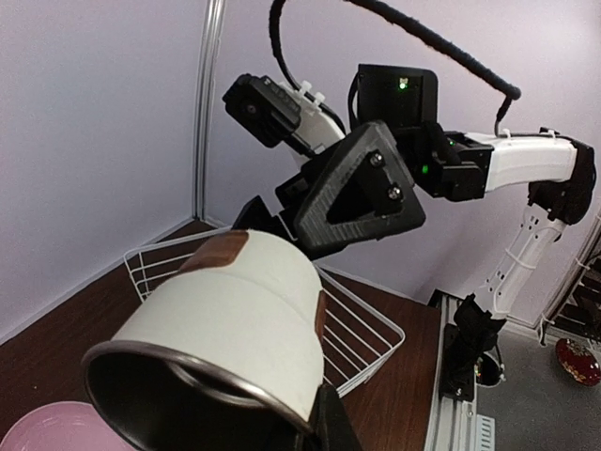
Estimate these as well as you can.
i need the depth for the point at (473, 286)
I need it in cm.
Approx. 70.0 centimetres

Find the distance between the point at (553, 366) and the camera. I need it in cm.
Approx. 53.6 centimetres

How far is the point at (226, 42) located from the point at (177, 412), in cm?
Approx. 83.6 centimetres

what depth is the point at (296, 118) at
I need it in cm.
Approx. 20.7 centimetres

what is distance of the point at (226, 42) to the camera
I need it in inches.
Approx. 27.5 inches

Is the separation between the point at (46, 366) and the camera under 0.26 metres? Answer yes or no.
No

